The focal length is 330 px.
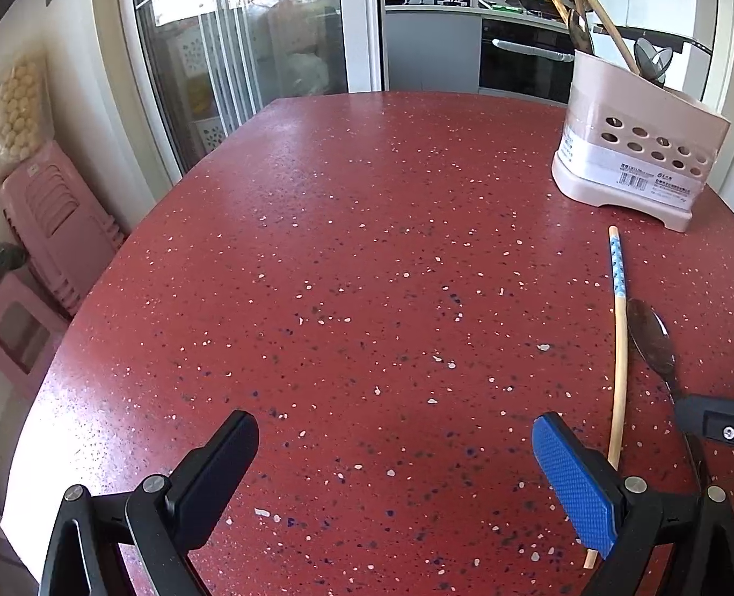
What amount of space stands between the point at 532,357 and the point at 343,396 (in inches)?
3.82

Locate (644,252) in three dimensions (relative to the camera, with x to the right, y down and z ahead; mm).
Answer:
(221, -41, 197)

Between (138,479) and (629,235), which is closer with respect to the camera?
(138,479)

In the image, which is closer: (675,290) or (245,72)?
(675,290)

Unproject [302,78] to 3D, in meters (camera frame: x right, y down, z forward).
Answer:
(-0.166, -0.533, 0.666)

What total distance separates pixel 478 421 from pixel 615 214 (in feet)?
0.787

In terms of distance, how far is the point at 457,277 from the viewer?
194 millimetres

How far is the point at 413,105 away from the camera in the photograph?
0.442m

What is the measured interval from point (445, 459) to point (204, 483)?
97 mm

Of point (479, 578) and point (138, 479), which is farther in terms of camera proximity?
point (138, 479)

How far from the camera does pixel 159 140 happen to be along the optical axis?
0.797 metres

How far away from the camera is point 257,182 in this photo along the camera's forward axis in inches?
12.11

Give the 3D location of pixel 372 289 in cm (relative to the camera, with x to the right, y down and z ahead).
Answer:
(0.3, -0.5, 19.4)

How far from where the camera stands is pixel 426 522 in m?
0.109

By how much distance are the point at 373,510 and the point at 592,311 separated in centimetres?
16.4

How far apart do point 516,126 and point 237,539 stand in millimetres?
499

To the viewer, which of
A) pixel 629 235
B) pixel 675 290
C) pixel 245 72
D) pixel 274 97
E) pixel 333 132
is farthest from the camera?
pixel 274 97

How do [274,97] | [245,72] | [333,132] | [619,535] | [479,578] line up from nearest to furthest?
1. [619,535]
2. [479,578]
3. [333,132]
4. [245,72]
5. [274,97]

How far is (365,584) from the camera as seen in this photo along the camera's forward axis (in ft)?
0.305

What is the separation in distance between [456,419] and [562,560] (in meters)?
0.083

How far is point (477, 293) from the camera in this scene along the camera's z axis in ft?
0.604

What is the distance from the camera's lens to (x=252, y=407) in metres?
0.151

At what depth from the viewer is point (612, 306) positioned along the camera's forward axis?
16.7 centimetres
